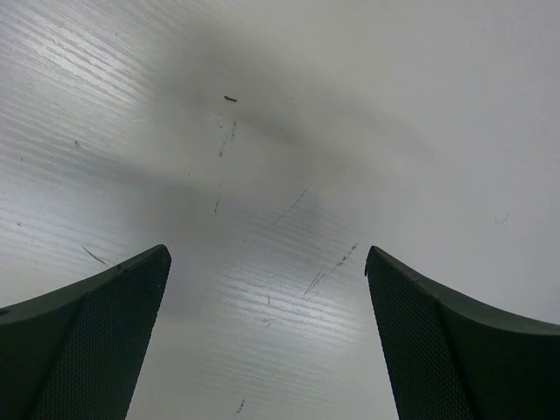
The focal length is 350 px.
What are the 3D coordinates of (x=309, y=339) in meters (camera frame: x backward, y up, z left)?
(-0.237, -0.087, -0.020)

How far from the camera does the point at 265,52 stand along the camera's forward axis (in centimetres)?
17.0

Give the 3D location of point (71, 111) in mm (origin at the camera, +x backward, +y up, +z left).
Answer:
(-155, 46, 95)

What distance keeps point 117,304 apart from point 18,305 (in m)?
0.025

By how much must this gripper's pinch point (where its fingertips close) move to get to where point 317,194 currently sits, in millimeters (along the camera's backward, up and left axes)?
(-54, 28, -28)

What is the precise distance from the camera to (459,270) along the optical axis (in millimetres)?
258

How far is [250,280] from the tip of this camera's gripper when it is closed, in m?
0.066

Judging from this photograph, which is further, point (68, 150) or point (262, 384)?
point (262, 384)

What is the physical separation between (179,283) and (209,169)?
0.068 metres

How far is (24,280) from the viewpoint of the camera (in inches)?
6.78

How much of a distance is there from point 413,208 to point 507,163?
78mm

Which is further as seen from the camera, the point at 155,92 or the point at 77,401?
the point at 155,92

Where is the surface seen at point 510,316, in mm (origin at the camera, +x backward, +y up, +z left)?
(-76, -23, -52)

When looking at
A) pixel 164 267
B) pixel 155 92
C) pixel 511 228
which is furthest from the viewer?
pixel 511 228

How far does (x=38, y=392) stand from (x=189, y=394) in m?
0.175

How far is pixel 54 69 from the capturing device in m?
0.148

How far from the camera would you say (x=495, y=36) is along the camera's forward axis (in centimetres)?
20.3

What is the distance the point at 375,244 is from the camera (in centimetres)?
22.7

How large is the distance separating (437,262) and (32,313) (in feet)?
0.795

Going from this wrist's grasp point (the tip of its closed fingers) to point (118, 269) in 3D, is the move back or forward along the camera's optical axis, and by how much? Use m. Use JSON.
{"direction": "back", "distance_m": 0.040}

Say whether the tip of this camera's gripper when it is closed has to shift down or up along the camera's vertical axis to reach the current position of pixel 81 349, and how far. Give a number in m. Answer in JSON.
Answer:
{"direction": "down", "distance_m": 0.017}

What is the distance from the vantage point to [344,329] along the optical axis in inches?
9.60

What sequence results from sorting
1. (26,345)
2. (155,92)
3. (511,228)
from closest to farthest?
(26,345)
(155,92)
(511,228)

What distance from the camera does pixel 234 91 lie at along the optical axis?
172 mm

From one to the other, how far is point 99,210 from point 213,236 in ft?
0.196

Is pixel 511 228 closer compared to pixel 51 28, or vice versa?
pixel 51 28

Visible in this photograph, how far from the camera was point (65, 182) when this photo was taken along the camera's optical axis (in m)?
0.163
